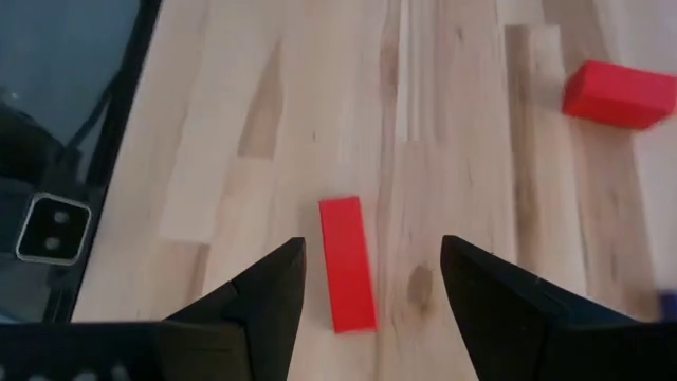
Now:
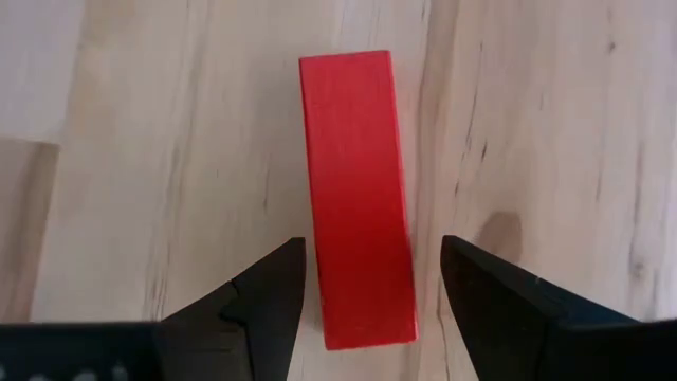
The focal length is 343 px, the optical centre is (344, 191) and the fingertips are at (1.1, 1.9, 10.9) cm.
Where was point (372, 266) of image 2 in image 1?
[353, 290]
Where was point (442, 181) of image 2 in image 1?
[390, 250]
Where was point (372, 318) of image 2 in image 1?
[354, 315]
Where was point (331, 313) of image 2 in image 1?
[334, 313]
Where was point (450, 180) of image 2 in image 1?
[394, 249]
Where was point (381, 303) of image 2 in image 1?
[358, 308]
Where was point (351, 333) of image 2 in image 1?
[346, 324]
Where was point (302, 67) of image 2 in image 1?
[319, 204]
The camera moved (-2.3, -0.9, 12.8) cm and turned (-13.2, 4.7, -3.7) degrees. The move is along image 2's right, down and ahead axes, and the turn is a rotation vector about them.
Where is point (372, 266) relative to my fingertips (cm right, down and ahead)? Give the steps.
In image 1: (353, 290)
Lens distortion: small
Corrected for the turn = (353, 290) rotated by (13.2, -4.7, 3.7) degrees = (321, 208)
Disparity in y = 208 - 266 = -58 px
Pixels from centre = 208 - 191 = 17 px
Depth = (focal length * move down - pixels from centre * move ahead) / disparity = (343 * (-0.9) - 17 * 12.8) / (-58) = (-308.7 - 217.6) / (-58) = -526.3 / (-58) = 9.1 cm
Right of the camera = (x - centre x) * depth / focal length = (372 - 344) * 9.1 / 343 = 0.7 cm
Down from the camera = (y - centre y) * depth / focal length = (266 - 191) * 9.1 / 343 = 2.0 cm
Offset = (right, down, depth) - fingertips = (0.7, 2.0, 9.1) - (1.1, 1.9, 10.9) = (-0.4, 0.1, -1.8) cm
Between the fingers? yes
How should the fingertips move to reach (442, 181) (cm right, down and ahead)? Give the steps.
In image 1: (390, 250)
Lens distortion: small
Corrected for the turn = (390, 250) rotated by (13.2, -4.7, 3.7) degrees = (360, 172)
Disparity in x = 360 - 442 = -82 px
Pixels from centre = 360 - 344 = 16 px
Depth = (focal length * move right - pixels from centre * move ahead) / disparity = (343 * (-2.3) - 16 * 12.8) / (-82) = (-788.9 - 204.8) / (-82) = -993.7 / (-82) = 12.1 cm
Right of the camera = (x - centre x) * depth / focal length = (442 - 344) * 12.1 / 343 = 3.5 cm
Down from the camera = (y - centre y) * depth / focal length = (181 - 191) * 12.1 / 343 = -0.4 cm
Offset = (right, down, depth) - fingertips = (3.5, -0.4, 12.1) - (1.1, 1.9, 10.9) = (2.4, -2.3, 1.2) cm
Between the fingers? no
